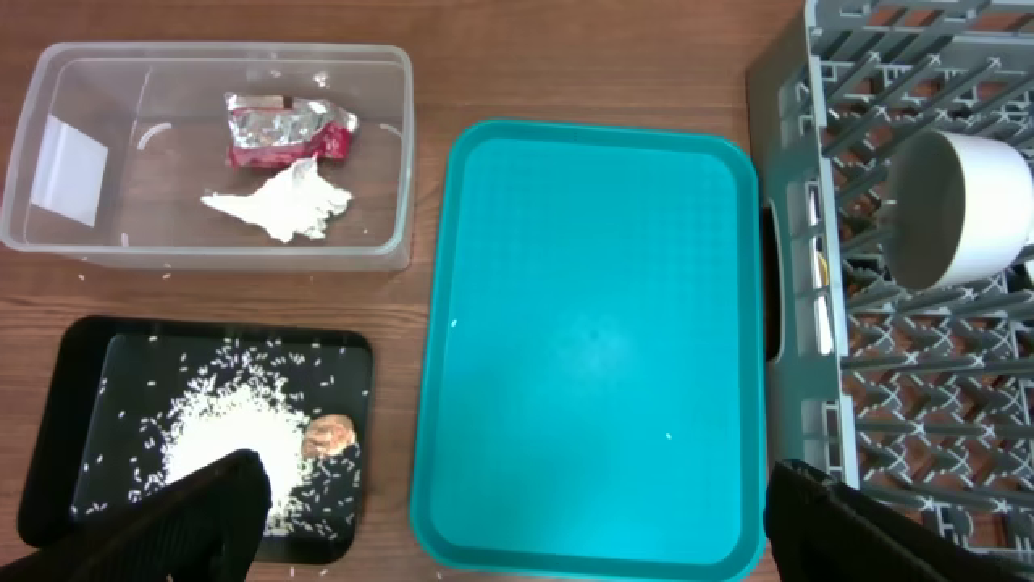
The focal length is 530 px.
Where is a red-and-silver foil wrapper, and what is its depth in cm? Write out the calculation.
Location: (285, 128)
Edges: (291, 97), (291, 162)
Apparent size = 162 - 97 = 65 px
Real size: about 6.1 cm
Depth = focal length * real size / apparent size = 530 * 6.1 / 65 = 49.7 cm
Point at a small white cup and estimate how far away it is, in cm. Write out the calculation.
Location: (960, 185)
Edges: (957, 283), (963, 136)
Apparent size = sqrt((963 - 957)^2 + (283 - 136)^2) = 147 px
Real size: about 9.8 cm
Depth = focal length * real size / apparent size = 530 * 9.8 / 147 = 35.3 cm
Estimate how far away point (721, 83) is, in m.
0.55
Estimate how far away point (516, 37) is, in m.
0.56
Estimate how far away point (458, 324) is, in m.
0.49
